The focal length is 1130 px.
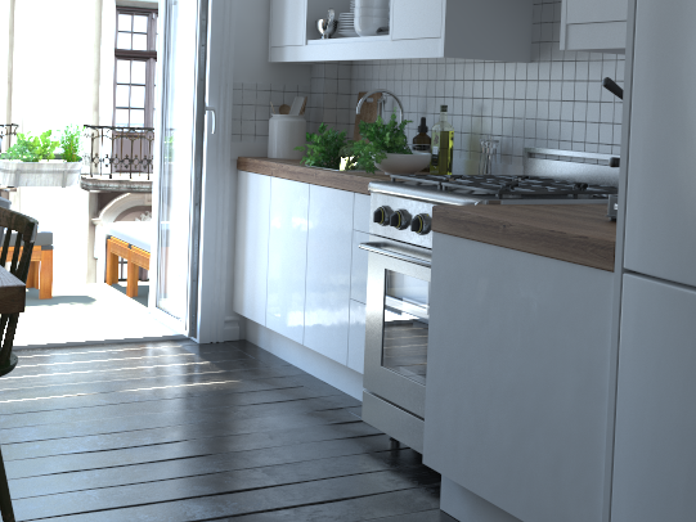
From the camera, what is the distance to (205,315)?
17.6 feet

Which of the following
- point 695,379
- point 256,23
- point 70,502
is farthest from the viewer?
point 256,23

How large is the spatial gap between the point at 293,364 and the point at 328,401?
1.97ft

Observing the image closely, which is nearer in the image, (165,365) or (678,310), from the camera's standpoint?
(678,310)

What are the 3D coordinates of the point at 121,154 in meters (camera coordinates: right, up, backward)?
(-2.58, 1.21, -12.97)

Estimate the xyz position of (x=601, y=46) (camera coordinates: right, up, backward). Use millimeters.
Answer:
(683, 575, -2988)

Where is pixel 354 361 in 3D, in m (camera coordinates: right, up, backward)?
(0.03, -0.38, -4.36)

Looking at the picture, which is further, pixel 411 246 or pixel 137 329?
pixel 137 329

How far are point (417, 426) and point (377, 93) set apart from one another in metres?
1.98

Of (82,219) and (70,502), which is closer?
(70,502)

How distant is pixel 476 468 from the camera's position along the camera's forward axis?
3.04m

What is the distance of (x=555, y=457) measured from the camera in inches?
108

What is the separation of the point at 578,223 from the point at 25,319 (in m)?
3.46

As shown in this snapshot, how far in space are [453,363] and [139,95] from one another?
11.2 m

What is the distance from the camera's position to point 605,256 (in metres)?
2.53

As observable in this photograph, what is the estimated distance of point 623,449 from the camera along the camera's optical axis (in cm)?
250

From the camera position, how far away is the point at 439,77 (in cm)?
470

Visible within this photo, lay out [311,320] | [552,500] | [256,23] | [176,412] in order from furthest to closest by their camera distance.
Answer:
[256,23] → [311,320] → [176,412] → [552,500]

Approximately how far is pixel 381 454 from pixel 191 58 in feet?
38.3

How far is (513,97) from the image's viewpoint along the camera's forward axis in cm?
423

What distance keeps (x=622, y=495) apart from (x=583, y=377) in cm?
28

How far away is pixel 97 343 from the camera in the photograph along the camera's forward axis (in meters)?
5.31

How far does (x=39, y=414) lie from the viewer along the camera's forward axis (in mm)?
4156
